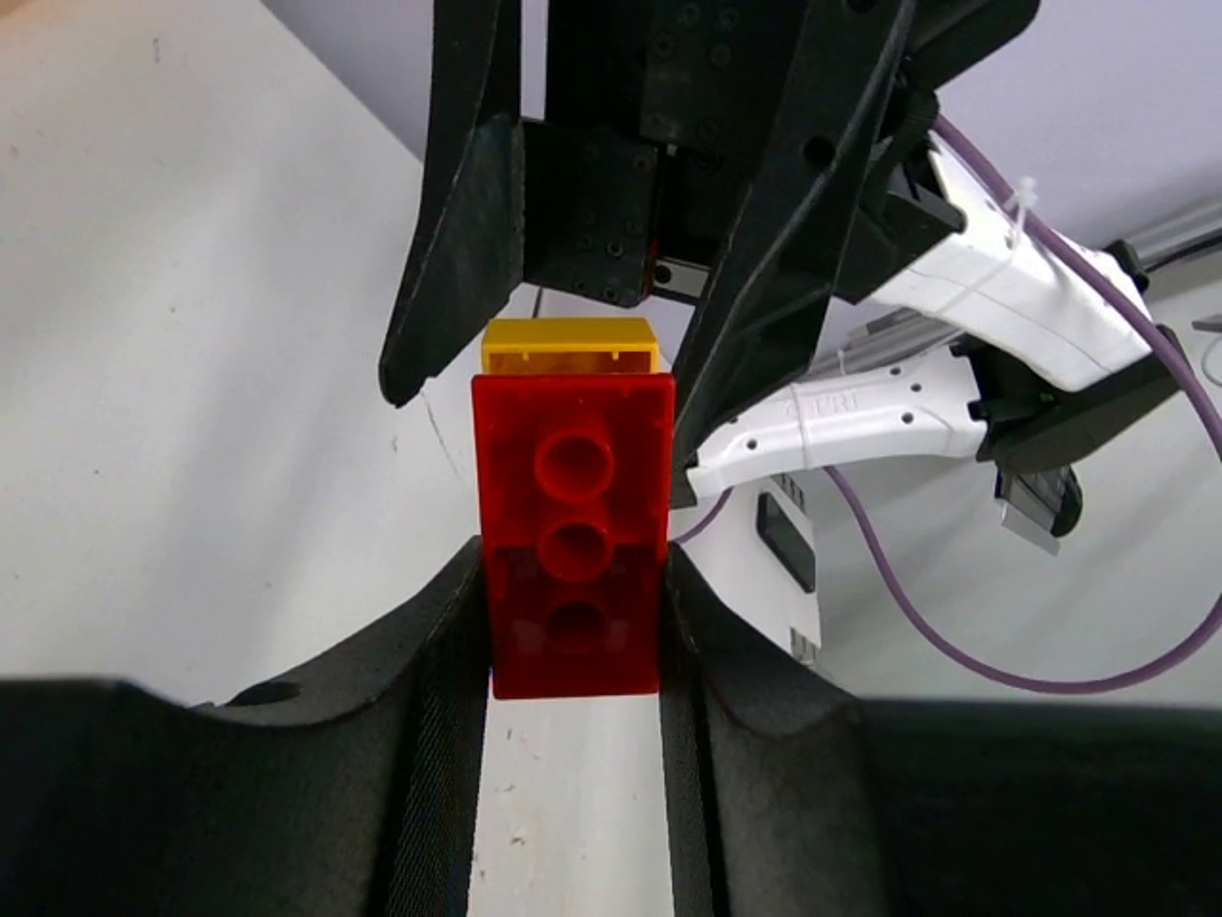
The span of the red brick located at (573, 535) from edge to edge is 31 mm.
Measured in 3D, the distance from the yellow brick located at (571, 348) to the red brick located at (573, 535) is 31 mm.
